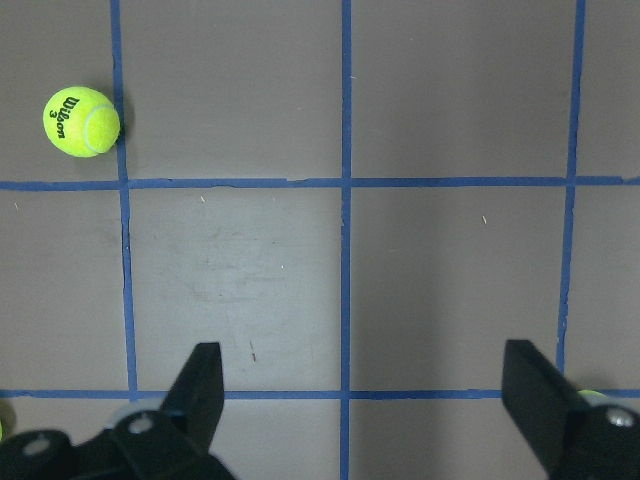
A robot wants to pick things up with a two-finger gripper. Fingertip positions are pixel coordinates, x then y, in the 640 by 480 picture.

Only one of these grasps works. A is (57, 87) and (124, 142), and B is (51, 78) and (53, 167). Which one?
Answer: A

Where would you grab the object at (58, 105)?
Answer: [[77, 167], [94, 78]]

